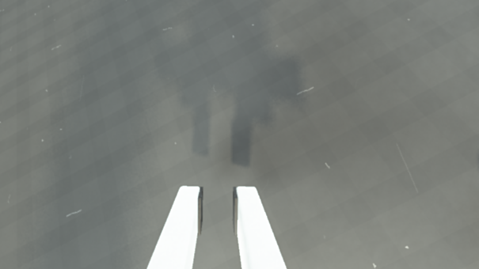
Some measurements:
how far is pixel column 4, row 47 away from the gripper tips
Use cm.
35
5.5 cm forward along the gripper axis — would that still leave it short of pixel column 80, row 139? Write 1 for yes and 0 for no.
1
Is the gripper currently to the right of pixel column 80, row 139, so that it must move left? Write 1 for yes and 0 for no.
1
